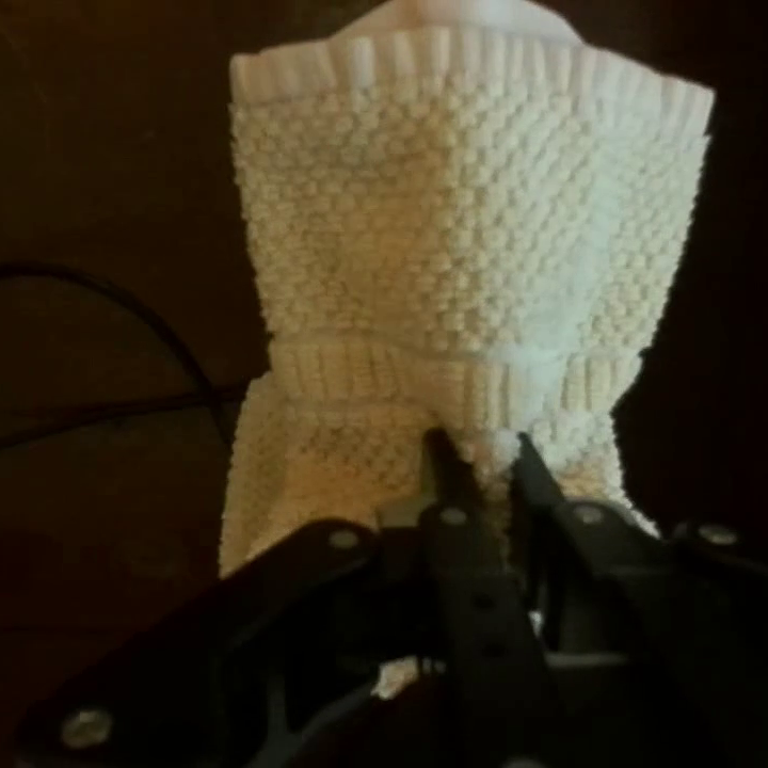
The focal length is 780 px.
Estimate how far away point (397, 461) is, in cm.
17.0
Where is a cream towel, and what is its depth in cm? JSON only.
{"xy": [466, 153], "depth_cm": 15.0}
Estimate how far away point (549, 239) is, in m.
0.16
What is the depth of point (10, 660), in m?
0.36
